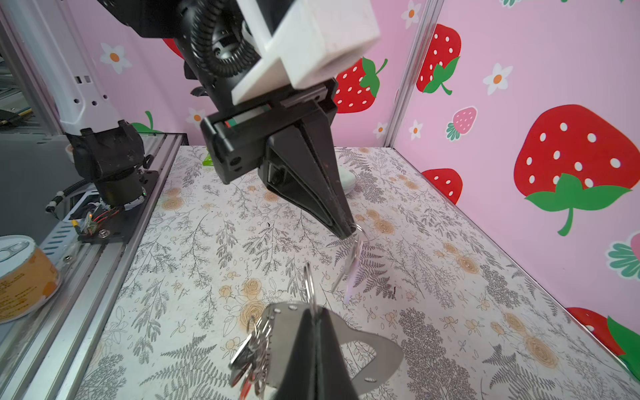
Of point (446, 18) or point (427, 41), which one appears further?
point (427, 41)

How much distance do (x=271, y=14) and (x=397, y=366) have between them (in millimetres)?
359

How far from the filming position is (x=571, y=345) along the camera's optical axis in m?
0.348

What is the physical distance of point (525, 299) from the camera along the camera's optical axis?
40.1 cm

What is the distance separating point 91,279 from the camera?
0.325 m

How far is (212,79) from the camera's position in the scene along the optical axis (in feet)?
0.523

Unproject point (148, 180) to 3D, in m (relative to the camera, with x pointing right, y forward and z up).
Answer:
(-0.371, 0.494, 0.029)

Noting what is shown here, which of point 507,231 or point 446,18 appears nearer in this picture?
point 507,231

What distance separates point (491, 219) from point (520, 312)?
227 mm

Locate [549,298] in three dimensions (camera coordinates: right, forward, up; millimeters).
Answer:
(435, 415, -180)

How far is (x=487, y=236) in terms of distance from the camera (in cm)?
52.6

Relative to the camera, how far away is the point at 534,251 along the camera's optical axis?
0.466 m

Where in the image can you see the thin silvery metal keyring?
(309,283)

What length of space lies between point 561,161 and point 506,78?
208 millimetres

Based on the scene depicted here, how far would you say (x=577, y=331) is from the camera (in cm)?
36.8

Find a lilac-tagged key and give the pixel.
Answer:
[353, 267]

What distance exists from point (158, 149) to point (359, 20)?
0.695m

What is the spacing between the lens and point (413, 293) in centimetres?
38.1
